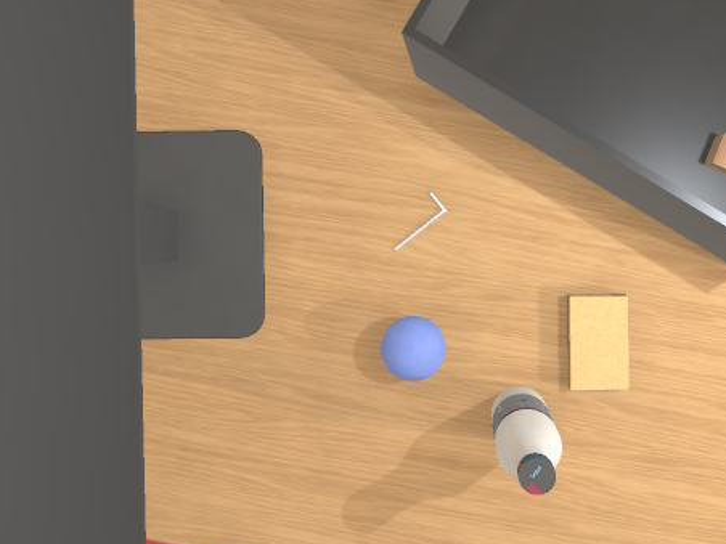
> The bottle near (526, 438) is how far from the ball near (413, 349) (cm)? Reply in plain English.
In the real scene, the ball near (413, 349) and the bottle near (526, 438) are separated by 16.1 centimeters, point to point.
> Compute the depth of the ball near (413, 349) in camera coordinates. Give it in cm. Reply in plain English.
Measured from the camera, the ball near (413, 349) is 88.0 centimeters away.
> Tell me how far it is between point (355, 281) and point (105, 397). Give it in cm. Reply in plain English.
From point (355, 281) to point (105, 397) it is 30.0 centimeters.
